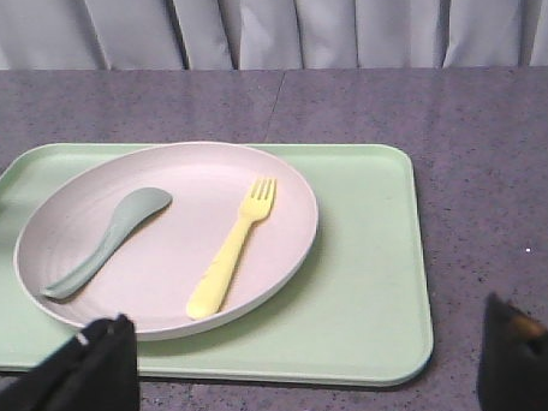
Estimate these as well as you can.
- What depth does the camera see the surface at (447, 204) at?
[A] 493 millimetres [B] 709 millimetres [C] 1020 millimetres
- [A]
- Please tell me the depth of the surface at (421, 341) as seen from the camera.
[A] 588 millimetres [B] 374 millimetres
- [B]
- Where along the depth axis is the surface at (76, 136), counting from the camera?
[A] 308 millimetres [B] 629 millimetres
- [B]
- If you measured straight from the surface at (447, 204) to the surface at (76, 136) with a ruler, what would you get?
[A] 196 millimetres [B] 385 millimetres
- [B]
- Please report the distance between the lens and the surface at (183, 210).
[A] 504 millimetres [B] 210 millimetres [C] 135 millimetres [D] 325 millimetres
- [A]
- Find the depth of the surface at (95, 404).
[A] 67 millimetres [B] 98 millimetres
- [B]
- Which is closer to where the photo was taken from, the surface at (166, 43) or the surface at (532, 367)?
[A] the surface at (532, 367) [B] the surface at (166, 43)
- [A]
